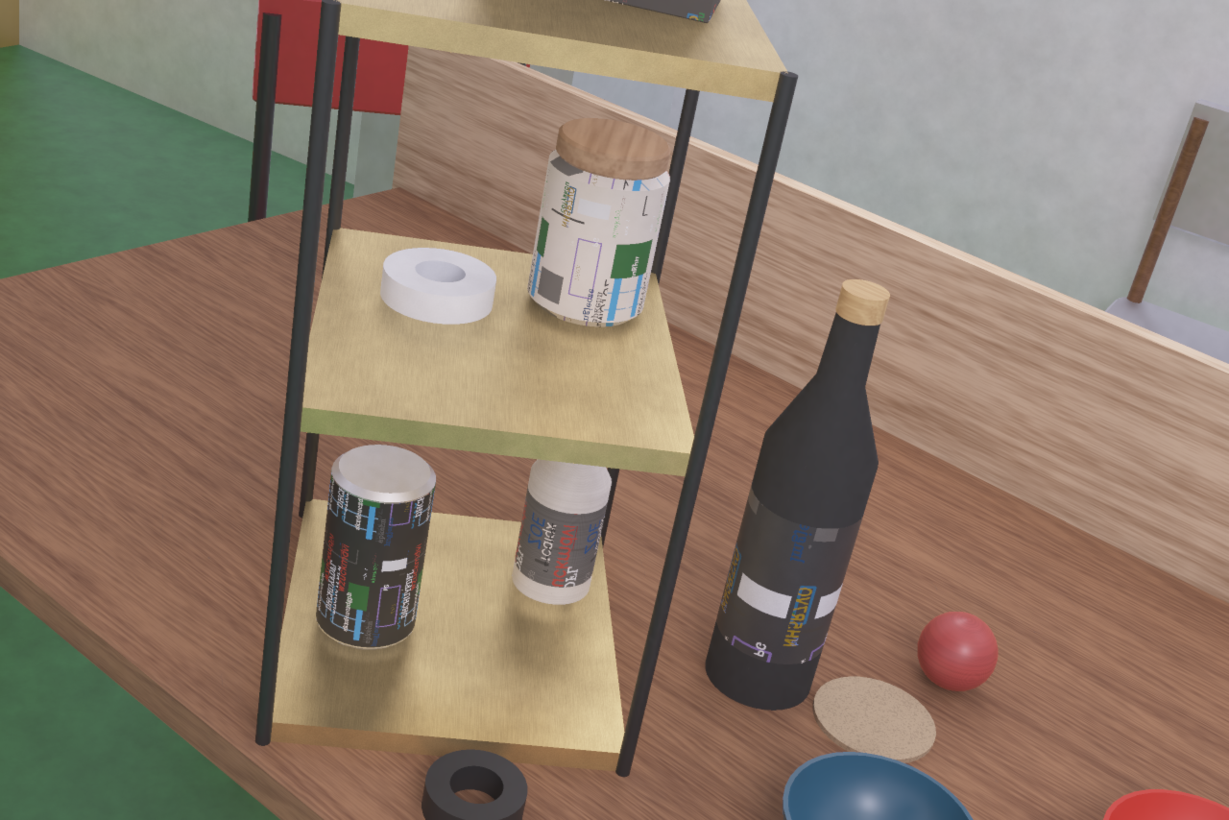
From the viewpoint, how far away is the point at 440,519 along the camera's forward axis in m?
1.159

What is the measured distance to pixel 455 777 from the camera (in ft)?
3.027

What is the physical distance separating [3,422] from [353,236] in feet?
1.179

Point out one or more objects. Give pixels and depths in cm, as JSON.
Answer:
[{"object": "bottle", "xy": [801, 520], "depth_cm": 98.3}]

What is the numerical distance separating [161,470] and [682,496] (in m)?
0.490

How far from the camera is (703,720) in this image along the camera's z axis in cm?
103.3

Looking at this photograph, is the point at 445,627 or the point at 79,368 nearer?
the point at 445,627

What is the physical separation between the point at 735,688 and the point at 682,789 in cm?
10.5

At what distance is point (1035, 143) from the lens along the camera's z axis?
302.5 centimetres

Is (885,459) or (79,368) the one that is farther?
(885,459)

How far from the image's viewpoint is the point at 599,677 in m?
1.029

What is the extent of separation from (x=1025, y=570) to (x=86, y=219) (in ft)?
9.031

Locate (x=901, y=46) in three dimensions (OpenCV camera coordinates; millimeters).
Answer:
(576, -731, 3100)

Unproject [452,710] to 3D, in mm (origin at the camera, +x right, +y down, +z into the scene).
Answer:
(-102, 189, 973)

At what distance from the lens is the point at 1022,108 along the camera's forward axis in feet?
9.895

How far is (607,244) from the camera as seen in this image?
951 millimetres

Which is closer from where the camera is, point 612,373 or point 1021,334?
point 612,373

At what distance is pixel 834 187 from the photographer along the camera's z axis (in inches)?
128.95
